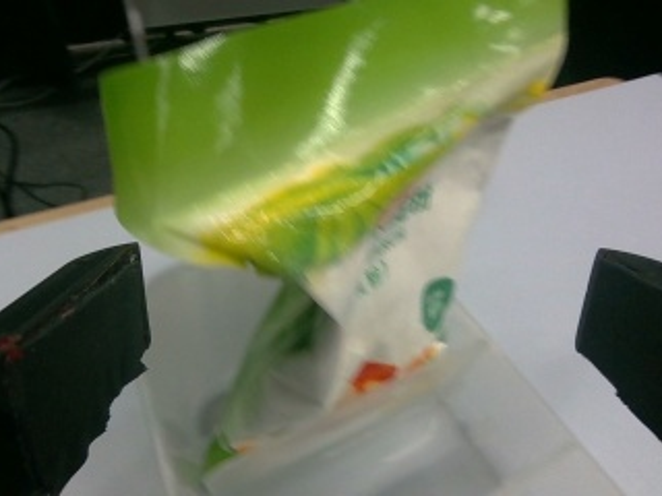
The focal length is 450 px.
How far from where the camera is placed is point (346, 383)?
164 mm

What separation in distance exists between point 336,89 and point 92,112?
5.581ft

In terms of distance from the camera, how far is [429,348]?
19.6 cm

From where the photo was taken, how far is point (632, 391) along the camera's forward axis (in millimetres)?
76

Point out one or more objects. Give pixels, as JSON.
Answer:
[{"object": "green-and-white snack bag", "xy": [338, 174]}]

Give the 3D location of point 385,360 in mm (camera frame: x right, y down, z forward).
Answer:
(21, 44, 177)

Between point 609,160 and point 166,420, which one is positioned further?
point 609,160

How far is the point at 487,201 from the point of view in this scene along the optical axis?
1.167ft

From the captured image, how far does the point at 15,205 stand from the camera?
123.4 cm

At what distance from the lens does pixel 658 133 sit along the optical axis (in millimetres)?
445

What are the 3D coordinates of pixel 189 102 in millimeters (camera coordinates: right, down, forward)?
(-34, -34, 105)

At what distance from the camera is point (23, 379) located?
0.055 meters

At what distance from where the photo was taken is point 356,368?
0.167m

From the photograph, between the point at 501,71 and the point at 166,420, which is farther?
the point at 166,420

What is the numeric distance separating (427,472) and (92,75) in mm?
1917

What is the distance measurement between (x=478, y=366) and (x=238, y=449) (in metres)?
0.116

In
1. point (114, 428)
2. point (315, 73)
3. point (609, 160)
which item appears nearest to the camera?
point (315, 73)

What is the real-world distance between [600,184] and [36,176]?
1462 mm
